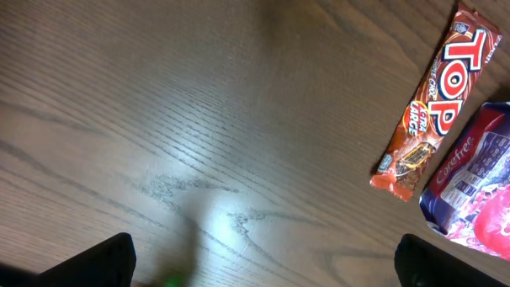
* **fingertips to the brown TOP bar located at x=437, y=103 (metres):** right by 0.159; up by 0.002; forward by 0.173
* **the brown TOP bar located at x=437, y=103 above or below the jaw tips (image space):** above
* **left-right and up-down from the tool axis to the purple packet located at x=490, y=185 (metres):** right by 0.195; down by 0.057
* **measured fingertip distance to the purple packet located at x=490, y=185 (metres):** 0.239
